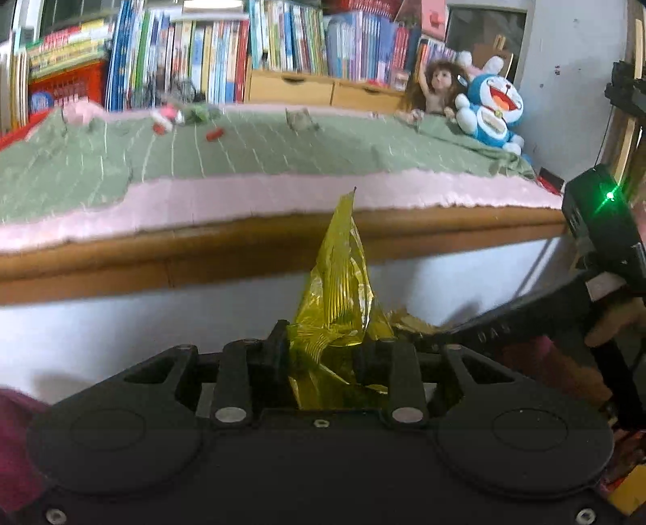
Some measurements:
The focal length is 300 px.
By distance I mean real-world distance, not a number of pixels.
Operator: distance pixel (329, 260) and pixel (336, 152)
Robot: About 0.270 m.
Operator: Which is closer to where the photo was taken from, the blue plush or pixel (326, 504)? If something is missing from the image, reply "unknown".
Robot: Pixel (326, 504) is nearer the lens.
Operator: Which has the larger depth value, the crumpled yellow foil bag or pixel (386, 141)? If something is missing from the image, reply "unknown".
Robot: The farther one is pixel (386, 141).
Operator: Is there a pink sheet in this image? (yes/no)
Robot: yes
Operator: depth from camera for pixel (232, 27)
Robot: About 0.580 m from the camera.
